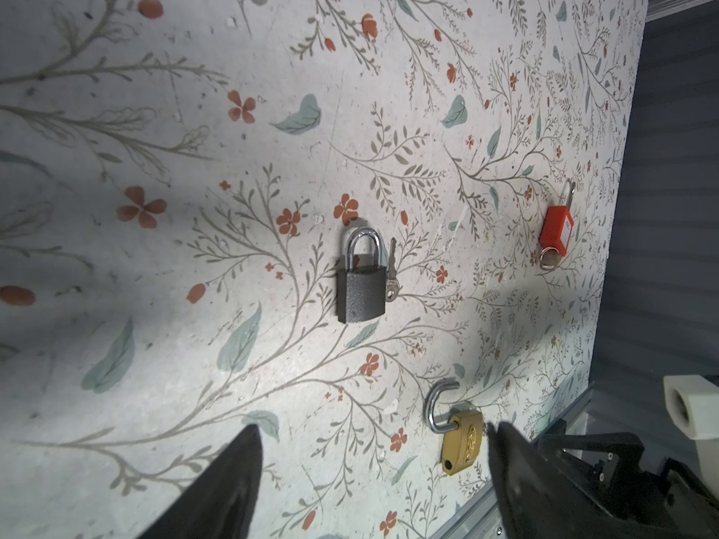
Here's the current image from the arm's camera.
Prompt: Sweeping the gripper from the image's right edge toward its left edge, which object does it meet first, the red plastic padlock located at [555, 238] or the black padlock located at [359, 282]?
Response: the red plastic padlock

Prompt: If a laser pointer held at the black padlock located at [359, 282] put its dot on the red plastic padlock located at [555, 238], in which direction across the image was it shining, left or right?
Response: right

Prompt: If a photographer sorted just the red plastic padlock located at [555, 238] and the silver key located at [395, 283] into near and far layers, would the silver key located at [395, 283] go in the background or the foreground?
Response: the foreground

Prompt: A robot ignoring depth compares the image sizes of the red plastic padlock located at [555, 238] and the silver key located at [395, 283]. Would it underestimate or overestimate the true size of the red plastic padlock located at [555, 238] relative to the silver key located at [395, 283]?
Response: underestimate

